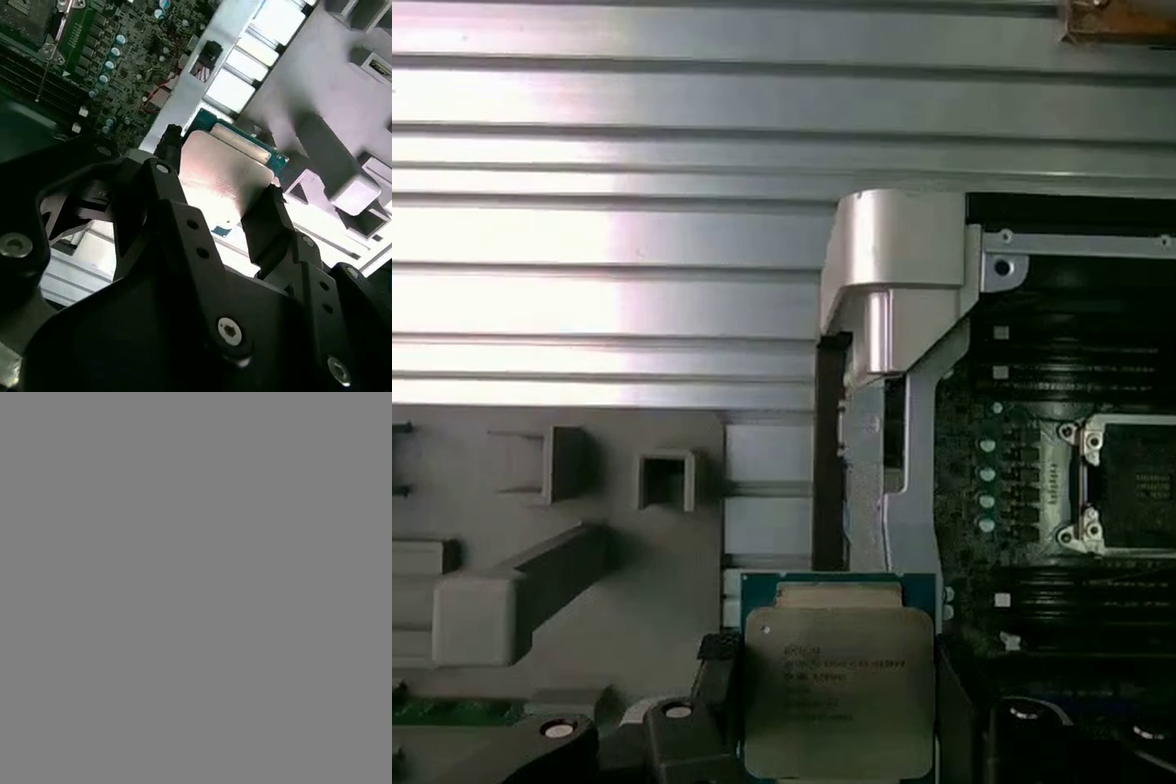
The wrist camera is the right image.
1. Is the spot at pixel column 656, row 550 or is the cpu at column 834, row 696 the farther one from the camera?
spot at pixel column 656, row 550
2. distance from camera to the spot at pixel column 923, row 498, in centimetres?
21.2
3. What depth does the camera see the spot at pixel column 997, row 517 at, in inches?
13.6
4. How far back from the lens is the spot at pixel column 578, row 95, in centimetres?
37.9
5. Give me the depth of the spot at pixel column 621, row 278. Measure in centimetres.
37.4
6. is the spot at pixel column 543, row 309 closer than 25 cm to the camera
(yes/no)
no
